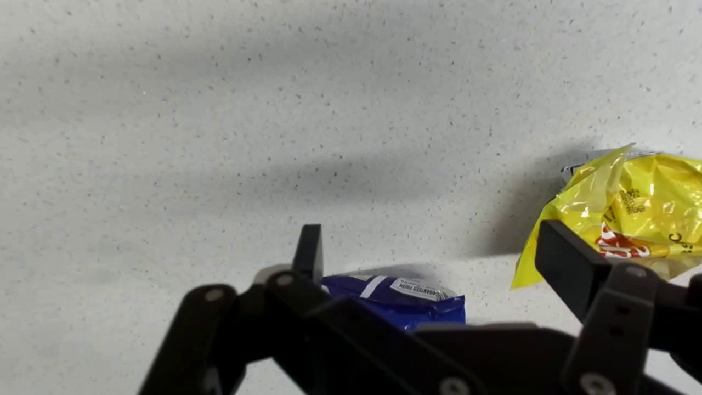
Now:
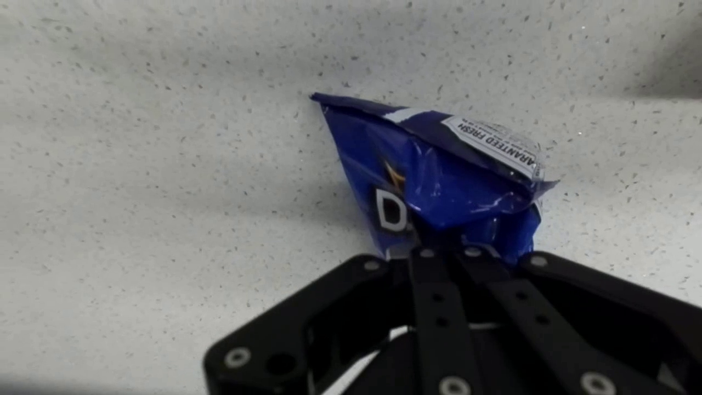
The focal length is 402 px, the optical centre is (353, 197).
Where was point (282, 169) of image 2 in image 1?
hidden
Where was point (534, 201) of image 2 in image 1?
moved
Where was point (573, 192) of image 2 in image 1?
hidden
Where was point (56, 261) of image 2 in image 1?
out of view
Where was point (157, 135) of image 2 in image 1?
hidden
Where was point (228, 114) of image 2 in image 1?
hidden
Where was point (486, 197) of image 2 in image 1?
moved
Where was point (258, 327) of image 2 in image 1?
on the gripper
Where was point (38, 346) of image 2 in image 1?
out of view
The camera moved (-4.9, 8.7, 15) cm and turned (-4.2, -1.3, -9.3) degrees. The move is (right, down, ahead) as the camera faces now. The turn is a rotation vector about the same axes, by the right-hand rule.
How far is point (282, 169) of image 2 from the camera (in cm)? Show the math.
Match in image 1: hidden, so can't triangulate
Estimated depth: about 21.9 cm
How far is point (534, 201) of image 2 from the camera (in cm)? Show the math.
Match in image 1: it moved, so can't triangulate
Estimated depth: about 13.7 cm
